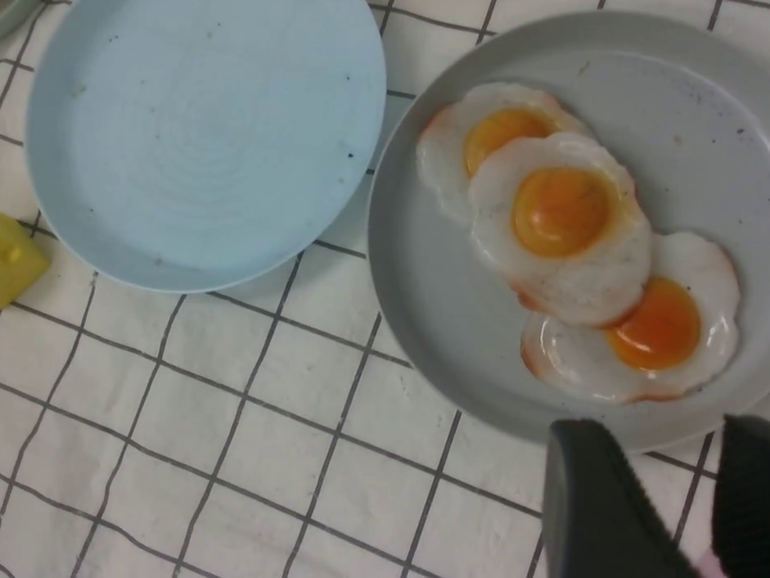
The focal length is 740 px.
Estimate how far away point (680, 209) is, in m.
0.315
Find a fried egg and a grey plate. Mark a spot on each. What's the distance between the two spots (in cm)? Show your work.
Fried egg: pixel (645, 359), depth ≈ 30.1 cm
Grey plate: pixel (699, 120), depth ≈ 31.9 cm
Difference in the image plane ≈ 10.5 cm
Depth difference = 31.9 - 30.1 = 1.8 cm
Total distance = sqrt(difference in the image plane^2 + depth difference^2) = sqrt(10.5^2 + 1.8^2) = 10.7 cm
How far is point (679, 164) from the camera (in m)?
0.318
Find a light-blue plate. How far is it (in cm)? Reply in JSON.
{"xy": [208, 100], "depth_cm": 37.8}
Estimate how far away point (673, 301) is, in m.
0.301
